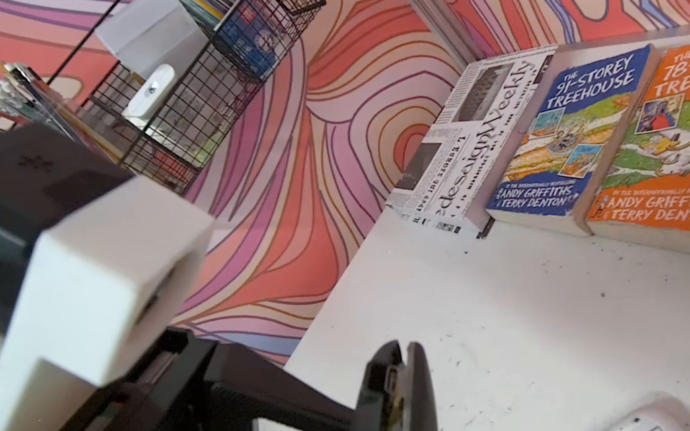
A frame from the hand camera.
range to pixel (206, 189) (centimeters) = 69
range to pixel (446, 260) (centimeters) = 55
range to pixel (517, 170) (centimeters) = 49
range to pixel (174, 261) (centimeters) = 11
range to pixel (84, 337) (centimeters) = 11
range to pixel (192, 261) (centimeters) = 12
